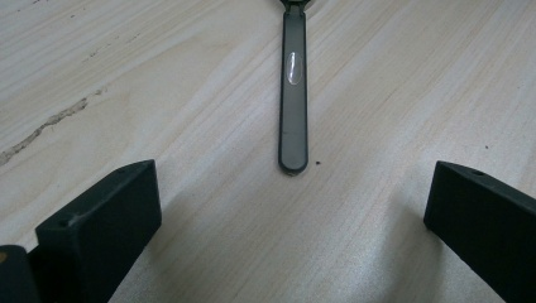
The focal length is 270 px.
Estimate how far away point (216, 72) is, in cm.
12.8
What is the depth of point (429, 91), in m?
0.124
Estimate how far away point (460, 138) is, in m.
0.114
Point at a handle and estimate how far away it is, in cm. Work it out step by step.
Location: (293, 95)
Edge pixels: (281, 87), (306, 87)
Size in pixels = 306 - 281 = 25 px
Actual size: about 1.1 cm
Distance from the camera = focal length * actual size / size in pixels = 270 * 1.1 / 25 = 11.9 cm
